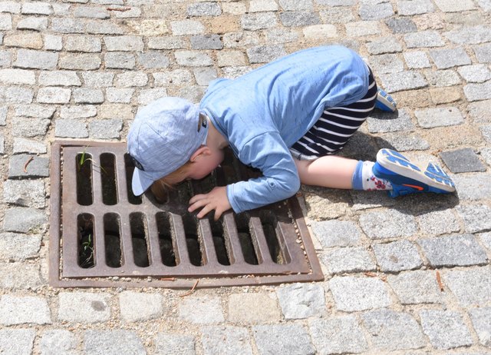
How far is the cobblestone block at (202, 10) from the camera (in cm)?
441.0
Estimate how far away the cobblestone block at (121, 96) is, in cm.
366.0
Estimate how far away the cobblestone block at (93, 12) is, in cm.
428.5
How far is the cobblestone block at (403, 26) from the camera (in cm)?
430.9
